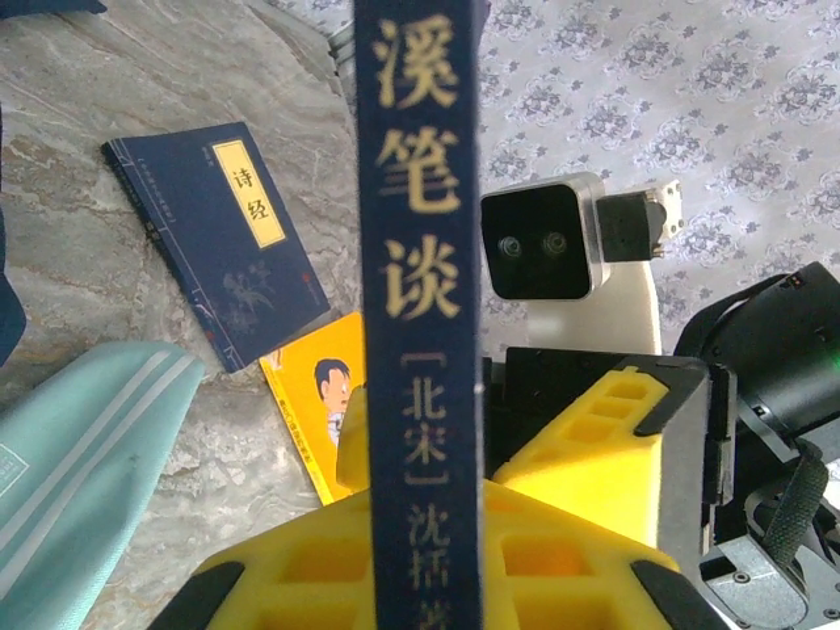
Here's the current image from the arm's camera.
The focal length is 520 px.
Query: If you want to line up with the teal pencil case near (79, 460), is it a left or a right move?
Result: left
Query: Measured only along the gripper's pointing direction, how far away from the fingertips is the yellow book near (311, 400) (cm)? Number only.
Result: 30.2
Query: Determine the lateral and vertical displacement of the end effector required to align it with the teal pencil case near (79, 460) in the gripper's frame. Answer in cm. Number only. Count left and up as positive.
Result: [+16.7, -9.9]
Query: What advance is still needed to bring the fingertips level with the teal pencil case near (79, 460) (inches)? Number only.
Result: 4.7
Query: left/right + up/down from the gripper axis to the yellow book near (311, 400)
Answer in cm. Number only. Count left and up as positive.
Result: [+9.9, -19.5]
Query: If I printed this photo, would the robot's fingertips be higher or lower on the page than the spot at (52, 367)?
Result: lower
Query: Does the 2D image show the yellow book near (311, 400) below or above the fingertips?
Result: above
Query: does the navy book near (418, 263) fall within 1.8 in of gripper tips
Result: no
